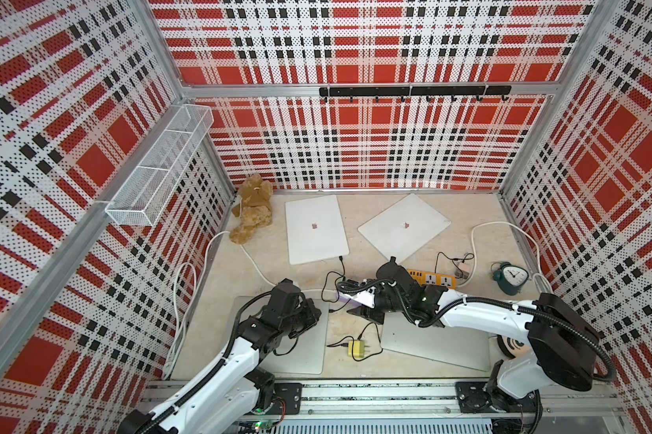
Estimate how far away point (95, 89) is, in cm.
63.0
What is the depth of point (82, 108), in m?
0.60
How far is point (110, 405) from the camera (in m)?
0.66
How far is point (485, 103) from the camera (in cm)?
98.2
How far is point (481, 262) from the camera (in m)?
1.01
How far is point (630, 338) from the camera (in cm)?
71.4
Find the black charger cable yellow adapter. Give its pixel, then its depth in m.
(356, 348), 0.809 m
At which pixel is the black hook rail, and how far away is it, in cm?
(403, 91), 89.6 cm
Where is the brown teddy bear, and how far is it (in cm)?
(254, 209), 97.1 cm
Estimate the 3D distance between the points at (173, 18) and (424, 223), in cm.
99.7
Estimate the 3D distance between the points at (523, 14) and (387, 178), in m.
0.69
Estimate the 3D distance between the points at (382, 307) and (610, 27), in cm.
93.7
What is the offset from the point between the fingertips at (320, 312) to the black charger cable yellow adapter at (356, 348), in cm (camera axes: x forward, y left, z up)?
-3.2, -10.5, -9.1
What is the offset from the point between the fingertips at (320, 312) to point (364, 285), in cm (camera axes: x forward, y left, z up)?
-7.6, -12.5, 9.6
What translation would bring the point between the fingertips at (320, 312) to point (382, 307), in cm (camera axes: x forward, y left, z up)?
-14.0, -16.9, 5.7
